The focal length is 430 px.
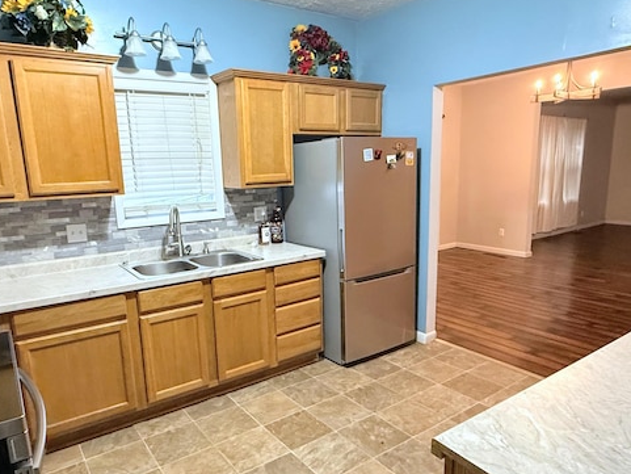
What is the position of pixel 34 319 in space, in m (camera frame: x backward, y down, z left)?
(-2.05, 0.41, 1.41)

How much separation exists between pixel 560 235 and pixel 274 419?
7.73 m

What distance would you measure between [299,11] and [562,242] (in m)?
6.43

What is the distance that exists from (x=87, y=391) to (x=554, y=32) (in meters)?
3.37

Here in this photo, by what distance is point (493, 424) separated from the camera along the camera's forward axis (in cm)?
99

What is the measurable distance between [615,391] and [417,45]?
293 centimetres

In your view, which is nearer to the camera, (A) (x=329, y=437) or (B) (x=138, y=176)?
(A) (x=329, y=437)

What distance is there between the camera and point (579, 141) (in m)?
8.33

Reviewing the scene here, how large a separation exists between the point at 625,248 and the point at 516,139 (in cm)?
253

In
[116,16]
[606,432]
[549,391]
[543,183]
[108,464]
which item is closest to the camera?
[606,432]

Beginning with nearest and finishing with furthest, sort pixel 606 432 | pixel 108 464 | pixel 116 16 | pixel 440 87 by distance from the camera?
1. pixel 606 432
2. pixel 108 464
3. pixel 116 16
4. pixel 440 87

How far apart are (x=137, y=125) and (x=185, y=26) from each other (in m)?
0.76

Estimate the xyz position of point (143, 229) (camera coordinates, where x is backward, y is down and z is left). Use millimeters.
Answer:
(-2927, -53, 1206)

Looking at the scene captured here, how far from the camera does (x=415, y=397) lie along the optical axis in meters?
2.79

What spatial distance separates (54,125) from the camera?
225cm

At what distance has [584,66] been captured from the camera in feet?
19.6

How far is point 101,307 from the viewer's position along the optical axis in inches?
88.3

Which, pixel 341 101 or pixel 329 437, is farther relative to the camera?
pixel 341 101

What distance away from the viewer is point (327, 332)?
3.31m

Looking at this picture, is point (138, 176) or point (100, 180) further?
point (138, 176)

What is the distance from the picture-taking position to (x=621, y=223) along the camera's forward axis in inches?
370

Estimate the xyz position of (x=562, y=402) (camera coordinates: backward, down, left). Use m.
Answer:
(-1.07, 0.41, -0.61)

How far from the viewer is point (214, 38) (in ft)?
10.1
